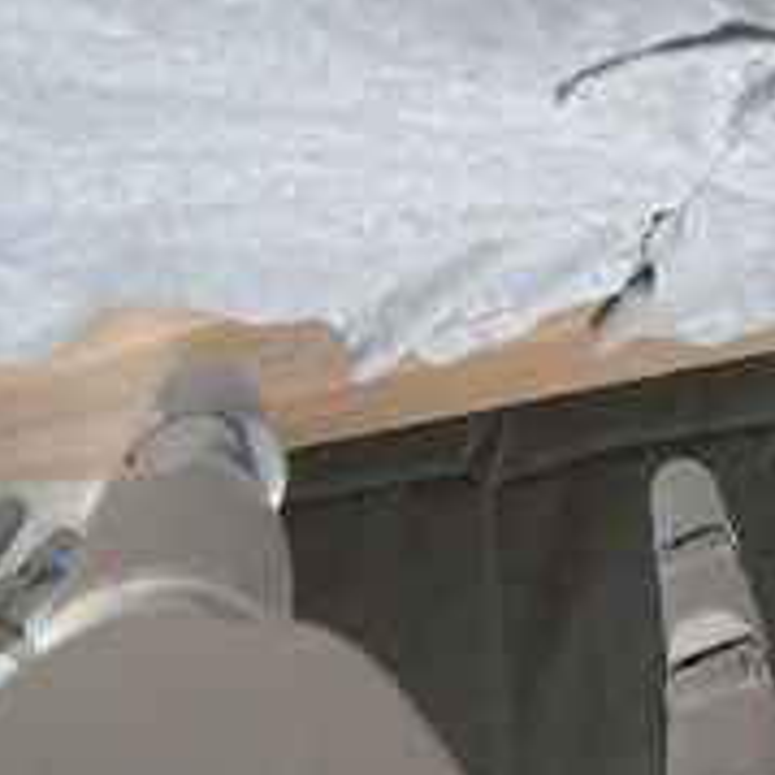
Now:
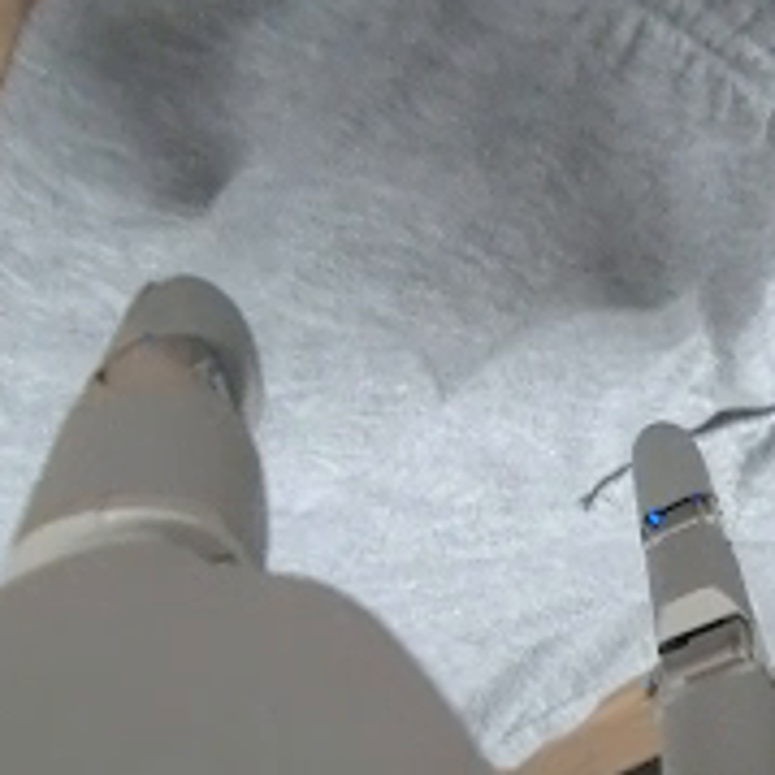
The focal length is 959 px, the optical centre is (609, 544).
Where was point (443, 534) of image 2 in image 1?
[393, 84]
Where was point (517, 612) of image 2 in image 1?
[466, 200]
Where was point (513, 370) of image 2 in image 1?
out of view
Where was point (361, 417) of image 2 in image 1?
out of view
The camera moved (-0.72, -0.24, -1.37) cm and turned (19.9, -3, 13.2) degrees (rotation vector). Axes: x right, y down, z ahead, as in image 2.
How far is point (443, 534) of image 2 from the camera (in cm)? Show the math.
In image 1: (393, 84)
Lens distortion: small, but non-square pixels can throw off triangulation
Depth: about 31.2 cm
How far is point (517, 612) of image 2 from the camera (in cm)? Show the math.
In image 1: (466, 200)
Lens distortion: small, but non-square pixels can throw off triangulation
Depth: about 38.5 cm
